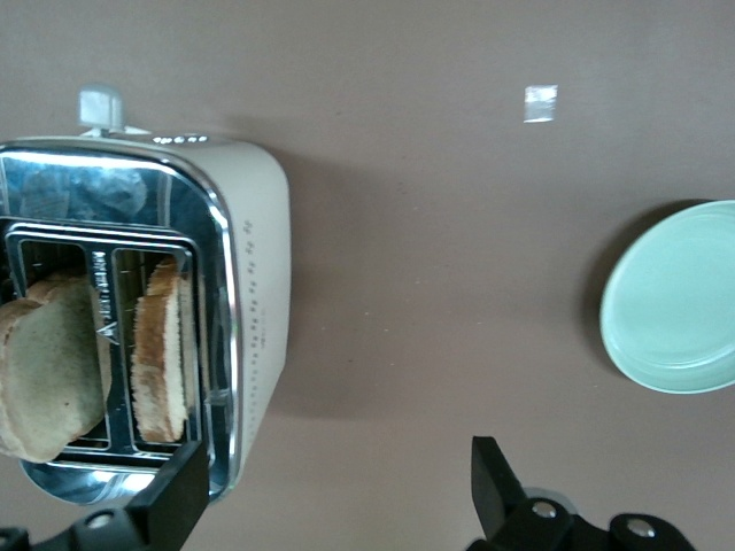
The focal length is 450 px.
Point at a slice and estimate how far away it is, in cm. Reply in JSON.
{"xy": [156, 379], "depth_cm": 22.8}
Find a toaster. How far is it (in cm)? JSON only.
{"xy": [106, 203], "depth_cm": 23.4}
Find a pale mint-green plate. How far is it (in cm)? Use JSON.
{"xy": [667, 312], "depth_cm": 44.2}
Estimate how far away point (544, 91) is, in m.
0.385
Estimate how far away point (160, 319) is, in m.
0.227
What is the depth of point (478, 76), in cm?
38.2
